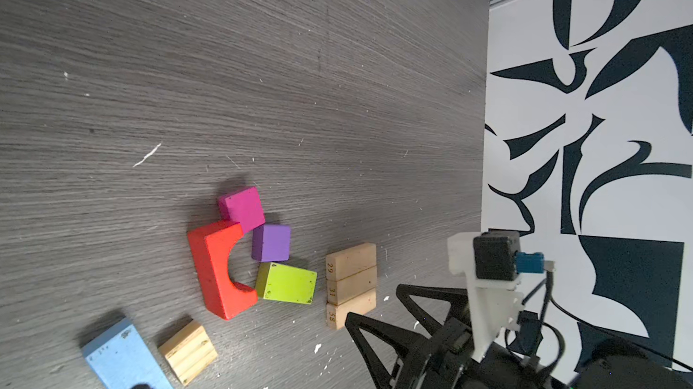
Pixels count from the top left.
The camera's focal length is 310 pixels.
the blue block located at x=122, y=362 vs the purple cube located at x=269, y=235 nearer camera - the blue block
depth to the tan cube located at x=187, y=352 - 8.7 inches
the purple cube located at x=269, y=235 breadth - 1.3 inches
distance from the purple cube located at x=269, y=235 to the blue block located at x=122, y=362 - 5.1 inches
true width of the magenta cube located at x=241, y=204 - 1.3 inches
